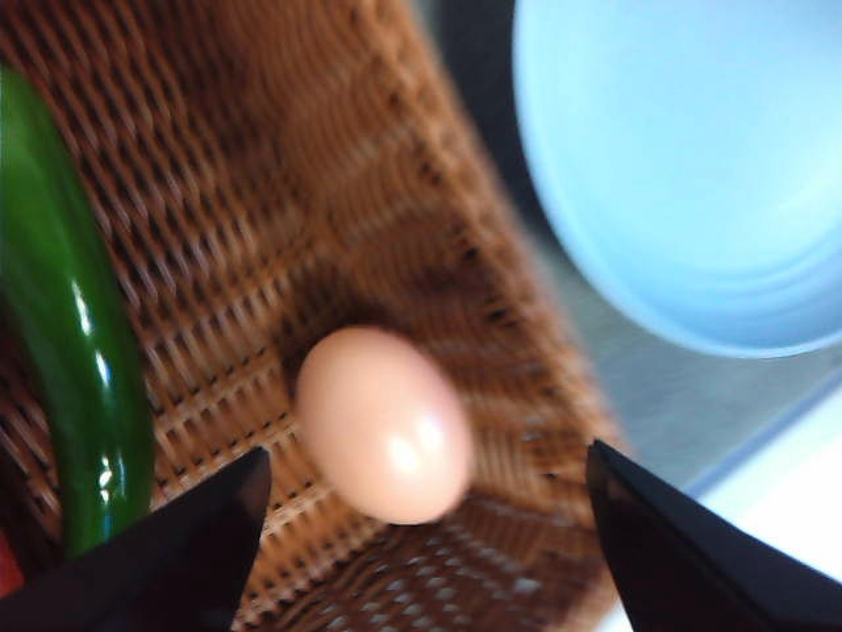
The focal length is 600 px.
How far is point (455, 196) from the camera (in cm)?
15.4
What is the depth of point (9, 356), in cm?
15.6
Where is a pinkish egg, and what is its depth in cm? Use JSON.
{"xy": [384, 424], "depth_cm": 15.9}
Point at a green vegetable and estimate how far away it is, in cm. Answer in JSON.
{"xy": [73, 331], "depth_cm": 14.1}
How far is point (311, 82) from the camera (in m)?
0.166
